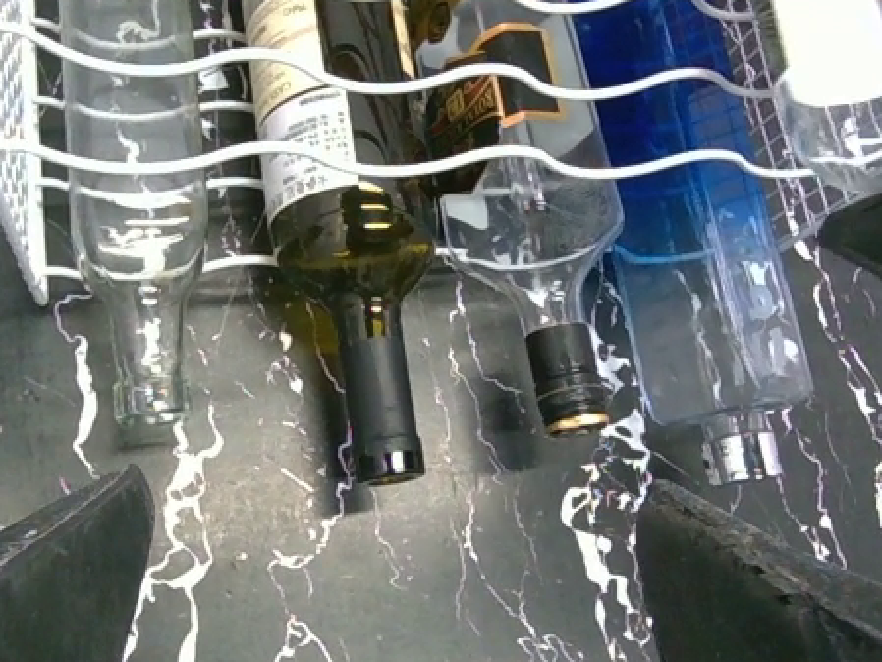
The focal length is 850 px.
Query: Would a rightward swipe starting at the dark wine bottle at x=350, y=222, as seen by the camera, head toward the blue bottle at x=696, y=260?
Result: Yes
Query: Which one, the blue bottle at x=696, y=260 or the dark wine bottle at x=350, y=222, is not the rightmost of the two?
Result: The dark wine bottle
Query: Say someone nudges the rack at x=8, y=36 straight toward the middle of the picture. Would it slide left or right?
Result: Right
